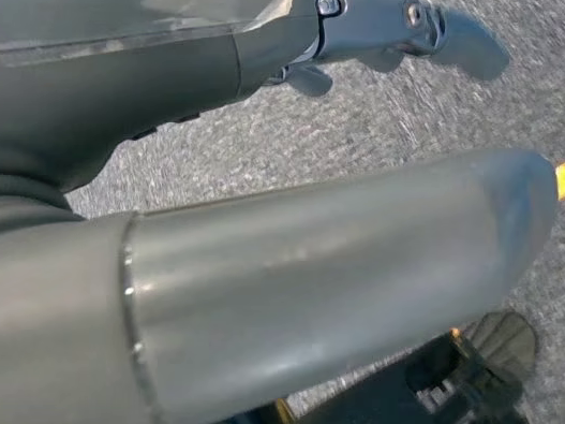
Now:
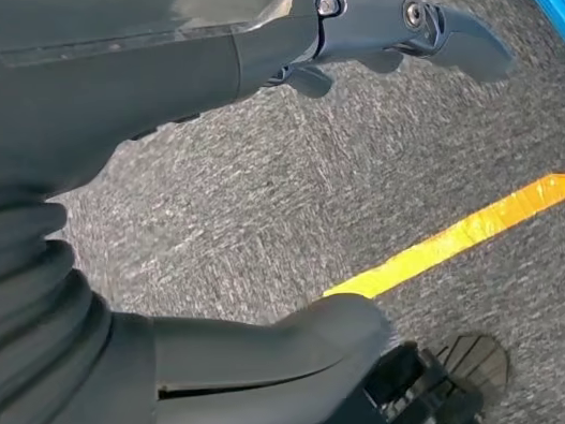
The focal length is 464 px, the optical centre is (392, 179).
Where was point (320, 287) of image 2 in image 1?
hidden
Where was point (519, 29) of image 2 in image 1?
out of view
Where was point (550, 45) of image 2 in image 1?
out of view
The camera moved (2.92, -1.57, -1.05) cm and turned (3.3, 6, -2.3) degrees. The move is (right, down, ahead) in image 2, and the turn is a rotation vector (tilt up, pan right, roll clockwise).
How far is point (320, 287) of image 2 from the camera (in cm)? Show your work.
Same point in image 1: hidden, so can't triangulate
Depth: about 34.1 cm
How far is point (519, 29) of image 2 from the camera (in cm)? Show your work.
Same point in image 1: out of view, so can't triangulate
Depth: about 34.3 cm
